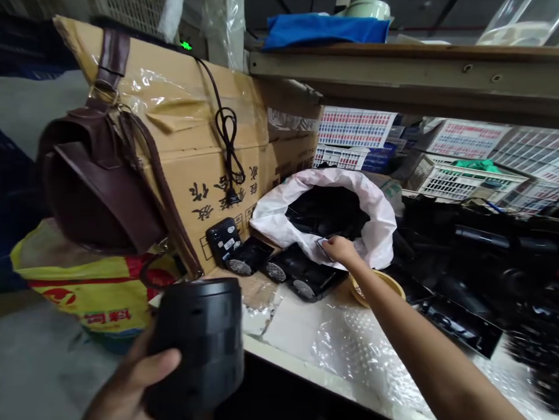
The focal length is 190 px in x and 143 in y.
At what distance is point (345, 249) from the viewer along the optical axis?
1.264 feet

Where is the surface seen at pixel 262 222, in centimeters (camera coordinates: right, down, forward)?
(-4.4, 4.3, 49.3)

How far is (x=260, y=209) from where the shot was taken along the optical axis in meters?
0.506

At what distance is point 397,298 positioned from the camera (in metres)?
0.280

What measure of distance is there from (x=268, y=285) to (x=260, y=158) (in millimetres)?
379

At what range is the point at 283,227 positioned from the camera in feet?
1.579

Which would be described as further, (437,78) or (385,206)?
(385,206)

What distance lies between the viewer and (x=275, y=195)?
0.493 m

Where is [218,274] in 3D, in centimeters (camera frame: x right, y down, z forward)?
(-13.5, 18.9, 42.7)

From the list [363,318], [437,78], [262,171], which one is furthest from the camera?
[262,171]

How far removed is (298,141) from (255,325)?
28.25 inches

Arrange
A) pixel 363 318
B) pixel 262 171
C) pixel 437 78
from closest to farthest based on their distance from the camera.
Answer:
pixel 437 78 → pixel 363 318 → pixel 262 171

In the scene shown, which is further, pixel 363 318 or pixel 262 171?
pixel 262 171

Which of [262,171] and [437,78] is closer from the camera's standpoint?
[437,78]

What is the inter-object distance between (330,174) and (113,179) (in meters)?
0.388

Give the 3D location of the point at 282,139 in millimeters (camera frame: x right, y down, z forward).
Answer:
(8, -283, 557)

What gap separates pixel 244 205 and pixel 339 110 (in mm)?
1812

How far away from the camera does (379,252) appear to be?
449 millimetres

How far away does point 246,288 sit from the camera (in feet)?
1.309

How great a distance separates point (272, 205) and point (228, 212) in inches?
5.24

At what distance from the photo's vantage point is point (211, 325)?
16.5 cm

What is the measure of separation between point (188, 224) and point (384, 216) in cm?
40.2

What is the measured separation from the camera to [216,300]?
173mm
